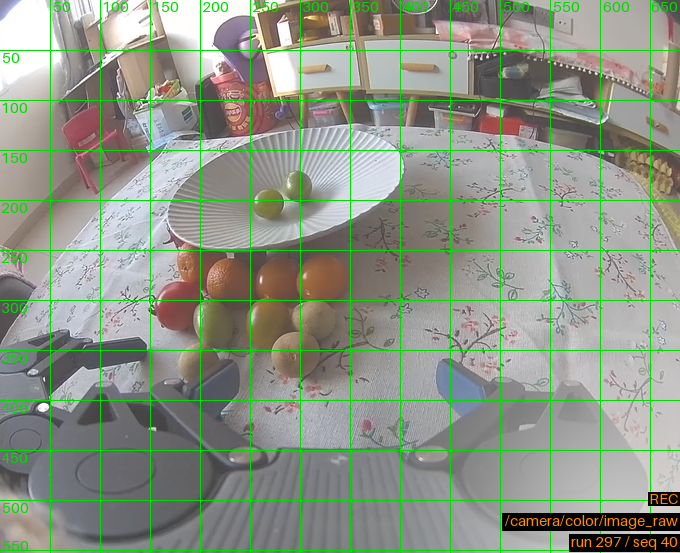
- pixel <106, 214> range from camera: 38.5 cm
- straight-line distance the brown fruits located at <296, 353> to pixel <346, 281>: 6.0 cm
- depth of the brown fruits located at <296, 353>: 16.7 cm
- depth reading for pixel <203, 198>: 27.5 cm
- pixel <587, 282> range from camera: 17.7 cm
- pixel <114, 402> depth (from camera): 6.3 cm
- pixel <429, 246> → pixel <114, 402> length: 21.8 cm
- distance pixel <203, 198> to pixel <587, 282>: 33.5 cm
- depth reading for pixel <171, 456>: 4.9 cm
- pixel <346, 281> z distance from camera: 20.3 cm
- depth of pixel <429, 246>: 22.9 cm
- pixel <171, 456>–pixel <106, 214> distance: 49.0 cm
